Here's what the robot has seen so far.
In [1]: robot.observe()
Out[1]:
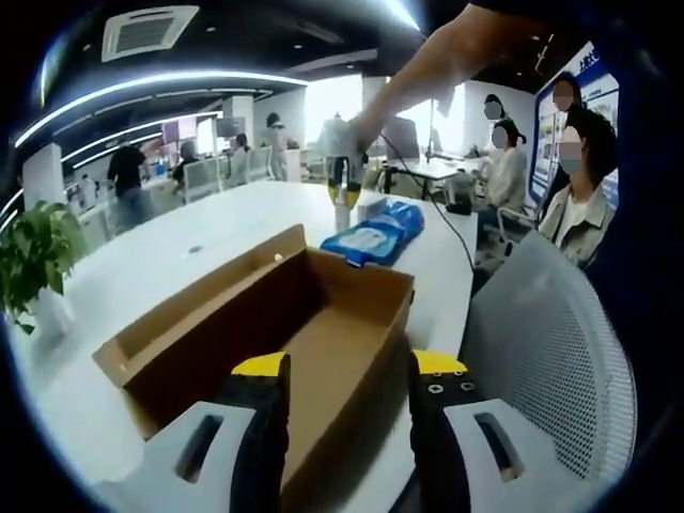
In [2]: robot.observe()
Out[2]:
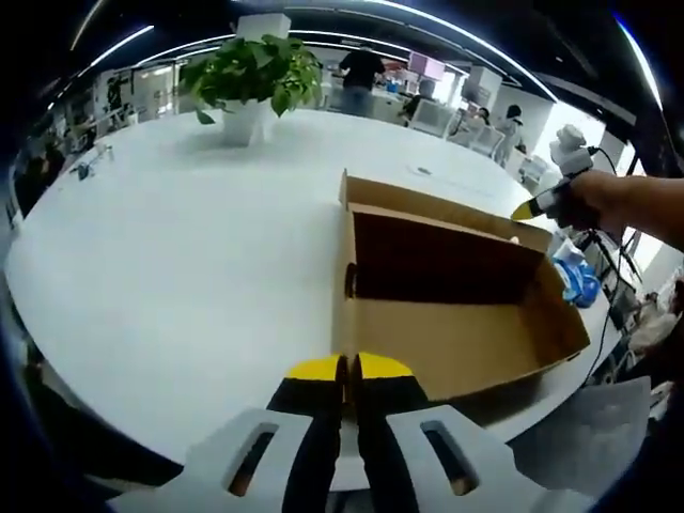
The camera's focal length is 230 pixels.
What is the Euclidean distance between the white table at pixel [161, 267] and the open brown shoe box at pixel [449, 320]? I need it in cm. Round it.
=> I get 35 centimetres.
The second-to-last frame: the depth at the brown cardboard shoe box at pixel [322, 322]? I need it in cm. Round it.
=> It's about 30 centimetres away.
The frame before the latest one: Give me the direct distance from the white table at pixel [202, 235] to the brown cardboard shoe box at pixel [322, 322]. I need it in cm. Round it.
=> Somewhere around 49 centimetres.
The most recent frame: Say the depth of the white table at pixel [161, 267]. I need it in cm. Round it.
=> Looks like 21 centimetres.
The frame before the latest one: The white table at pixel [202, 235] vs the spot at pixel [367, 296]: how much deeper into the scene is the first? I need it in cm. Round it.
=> 27 centimetres farther.
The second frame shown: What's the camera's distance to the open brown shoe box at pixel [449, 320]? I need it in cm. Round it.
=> Depth: 23 centimetres.
